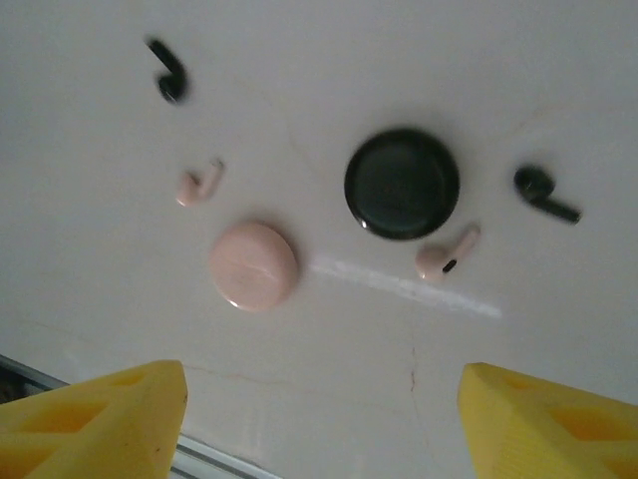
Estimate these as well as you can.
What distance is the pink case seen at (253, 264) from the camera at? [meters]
0.205 m
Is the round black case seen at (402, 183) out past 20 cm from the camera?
No
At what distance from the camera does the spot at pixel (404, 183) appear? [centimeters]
16.5 cm
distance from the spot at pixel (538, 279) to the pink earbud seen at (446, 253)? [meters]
0.042 m
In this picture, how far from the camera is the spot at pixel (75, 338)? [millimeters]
308 mm
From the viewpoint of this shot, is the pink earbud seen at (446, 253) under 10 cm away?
No
